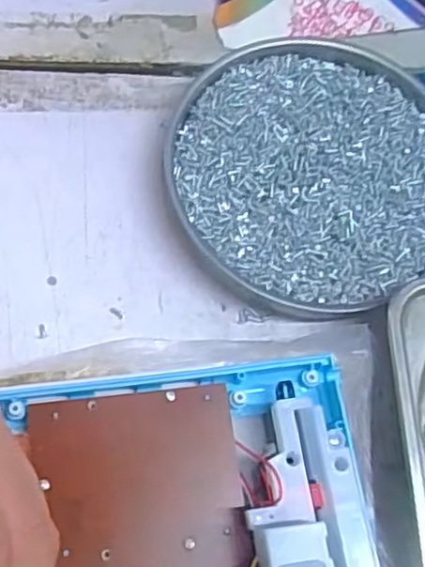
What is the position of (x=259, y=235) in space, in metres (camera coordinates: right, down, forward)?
(0.021, -0.022, 0.312)

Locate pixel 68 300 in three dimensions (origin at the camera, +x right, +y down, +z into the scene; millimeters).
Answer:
(-64, 8, 299)

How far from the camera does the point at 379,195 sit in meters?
0.324

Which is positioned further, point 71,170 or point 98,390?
point 71,170

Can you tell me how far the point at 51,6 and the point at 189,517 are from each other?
26.0 cm

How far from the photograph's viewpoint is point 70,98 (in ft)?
1.108

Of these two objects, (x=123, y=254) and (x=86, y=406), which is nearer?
(x=86, y=406)

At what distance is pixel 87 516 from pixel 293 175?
18.1 centimetres

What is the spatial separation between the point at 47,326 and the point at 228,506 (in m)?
0.112

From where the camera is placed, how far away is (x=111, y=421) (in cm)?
24.3

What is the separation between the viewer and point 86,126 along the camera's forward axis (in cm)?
33.3

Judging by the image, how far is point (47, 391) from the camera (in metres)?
0.241

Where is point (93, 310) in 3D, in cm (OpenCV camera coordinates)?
(-5.3, 1.2, 29.9)

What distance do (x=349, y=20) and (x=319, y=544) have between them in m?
0.270

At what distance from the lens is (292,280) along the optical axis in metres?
0.305

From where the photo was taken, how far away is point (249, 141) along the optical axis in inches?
12.79

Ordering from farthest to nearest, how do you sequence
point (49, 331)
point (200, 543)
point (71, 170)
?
1. point (71, 170)
2. point (49, 331)
3. point (200, 543)

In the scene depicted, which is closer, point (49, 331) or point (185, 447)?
point (185, 447)

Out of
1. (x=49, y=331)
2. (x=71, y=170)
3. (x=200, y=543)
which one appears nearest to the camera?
(x=200, y=543)

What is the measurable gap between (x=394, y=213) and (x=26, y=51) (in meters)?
0.195

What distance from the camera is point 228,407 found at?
249 mm

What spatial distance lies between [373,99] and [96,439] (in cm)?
21.1

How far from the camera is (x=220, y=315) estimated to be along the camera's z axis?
306mm
